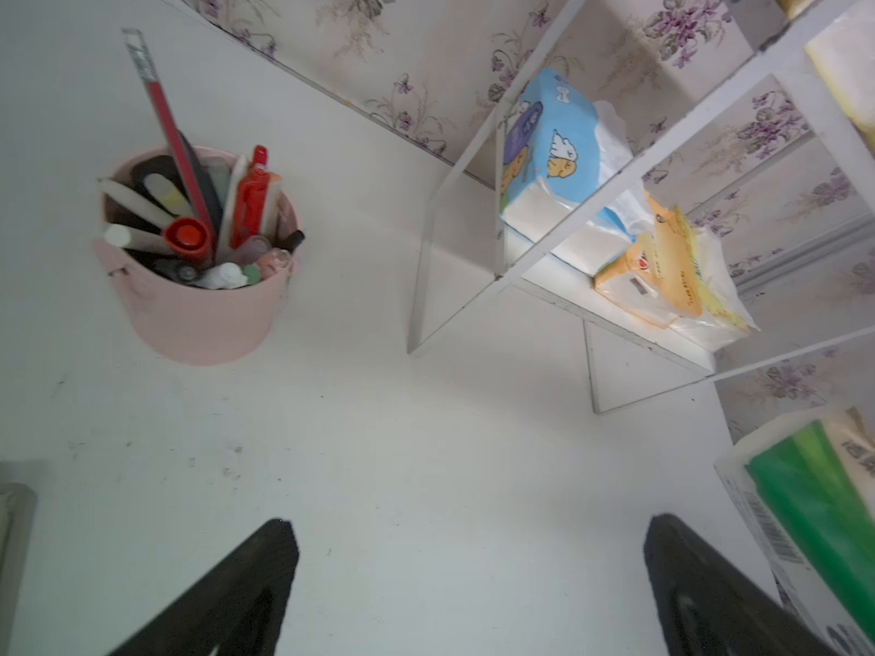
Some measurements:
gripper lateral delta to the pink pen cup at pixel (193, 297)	Left by 148 millimetres.
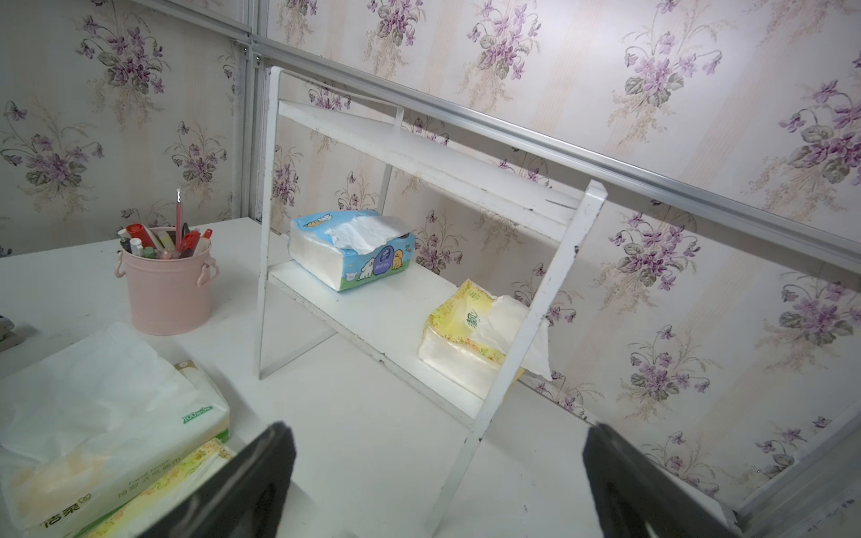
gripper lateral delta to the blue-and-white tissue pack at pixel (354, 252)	Left by 93 millimetres.
